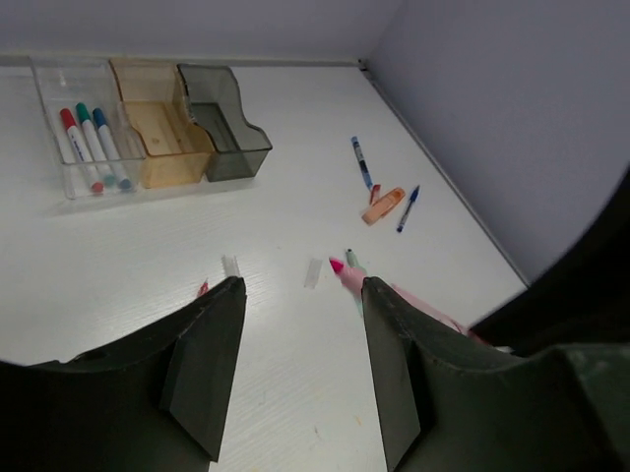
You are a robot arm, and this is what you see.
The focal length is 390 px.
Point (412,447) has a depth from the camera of seventy-four millimetres.
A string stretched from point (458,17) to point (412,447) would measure eight hundred forty-nine millimetres.
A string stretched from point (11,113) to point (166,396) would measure five hundred twenty-three millimetres.
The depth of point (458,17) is seven hundred thirty-three millimetres.
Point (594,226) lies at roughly one hundred eighty millimetres from the camera.
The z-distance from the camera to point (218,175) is five hundred nine millimetres.
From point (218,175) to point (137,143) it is one hundred twelve millimetres.
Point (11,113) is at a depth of four hundred forty-two millimetres.
